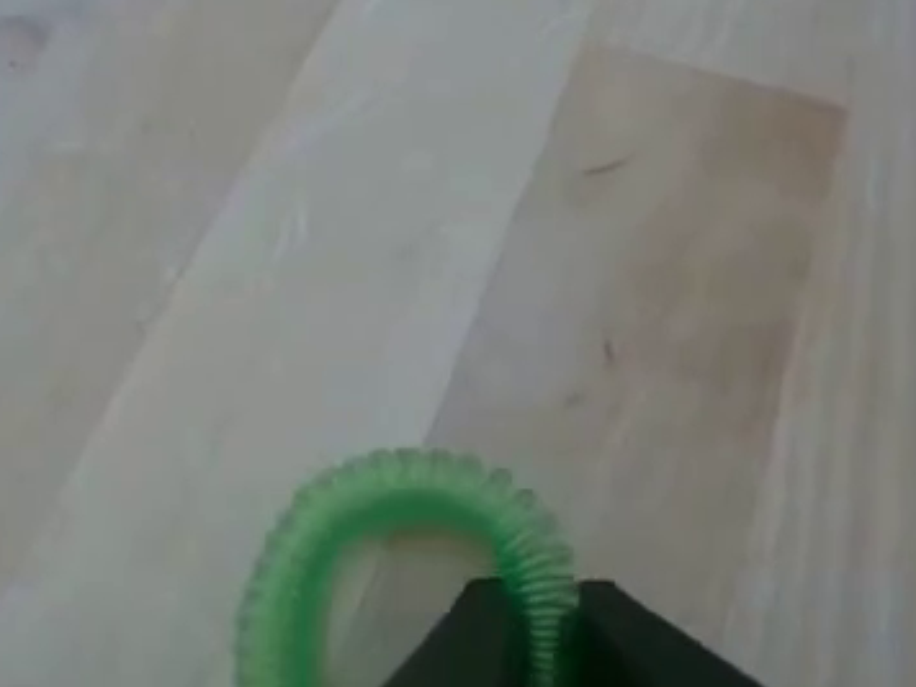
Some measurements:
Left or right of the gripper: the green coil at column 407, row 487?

Hmm, left.

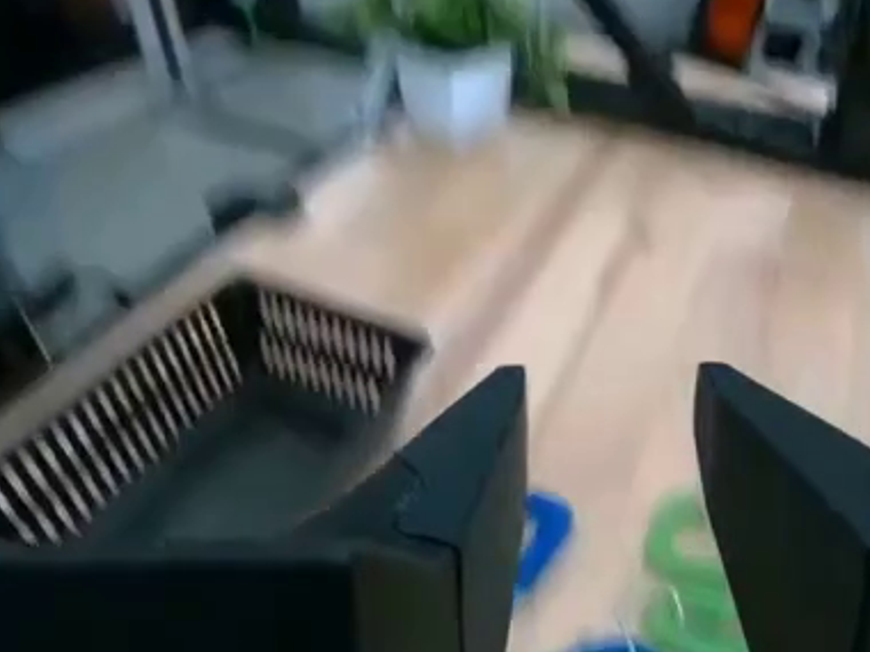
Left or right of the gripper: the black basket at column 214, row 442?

Hmm, left.

